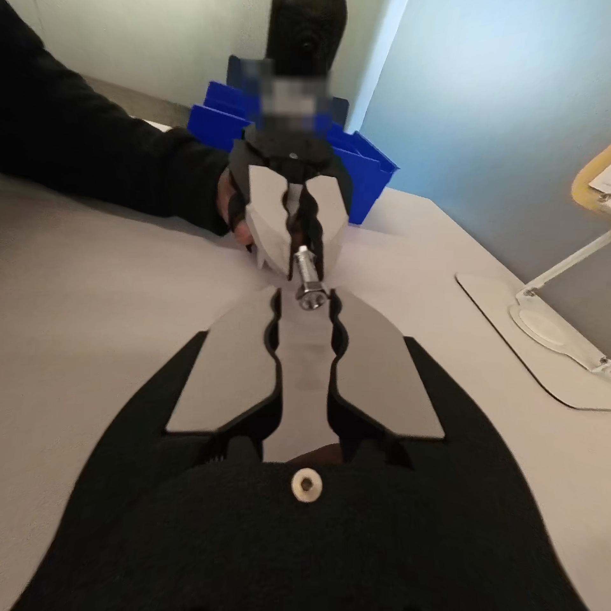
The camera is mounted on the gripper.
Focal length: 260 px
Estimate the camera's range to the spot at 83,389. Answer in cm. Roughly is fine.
Looks like 15 cm.
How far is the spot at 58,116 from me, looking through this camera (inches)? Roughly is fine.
That's 9 in.
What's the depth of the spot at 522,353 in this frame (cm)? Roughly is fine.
30 cm, roughly.
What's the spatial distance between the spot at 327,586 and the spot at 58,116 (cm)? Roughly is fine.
Straight line: 37 cm.
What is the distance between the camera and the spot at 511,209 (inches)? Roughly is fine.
Looks like 20 in.
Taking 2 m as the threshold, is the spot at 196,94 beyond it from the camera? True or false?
false
